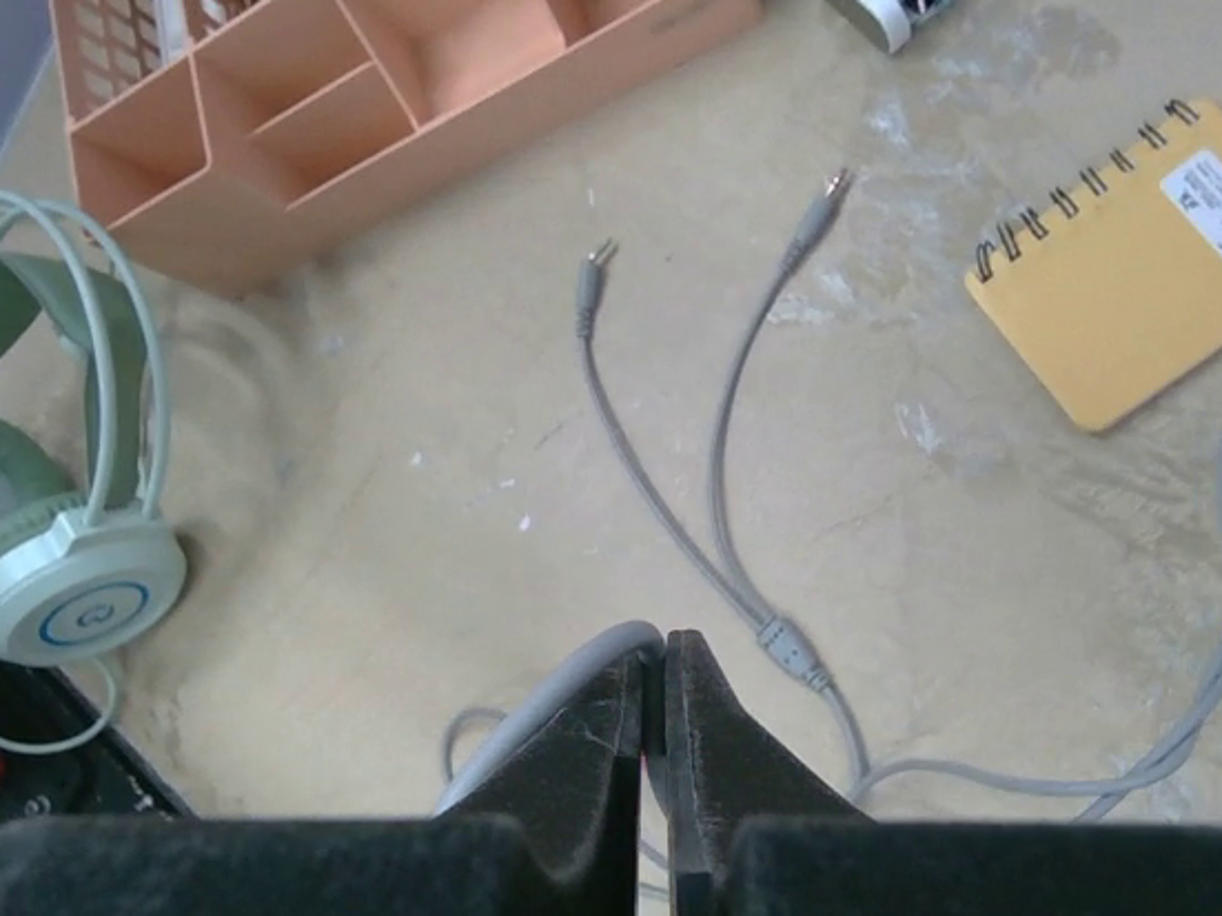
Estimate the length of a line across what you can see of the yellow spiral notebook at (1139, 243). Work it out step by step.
Actual span ≈ 8.2 cm
Opposite edges: (1088, 170), (1216, 350)
Apparent span = √((1216 - 1088)² + (350 - 170)²) = 221 px
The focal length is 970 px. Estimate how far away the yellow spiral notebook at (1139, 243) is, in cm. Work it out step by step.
Depth = focal length × actual span / apparent span = 970 × 8.2 / 221 = 36.0 cm
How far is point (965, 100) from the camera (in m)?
0.39
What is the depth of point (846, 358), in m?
0.40
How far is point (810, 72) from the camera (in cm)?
41.9
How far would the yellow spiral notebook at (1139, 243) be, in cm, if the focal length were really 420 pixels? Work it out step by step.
Depth = focal length × actual span / apparent span = 420 × 8.2 / 221 = 15.6 cm
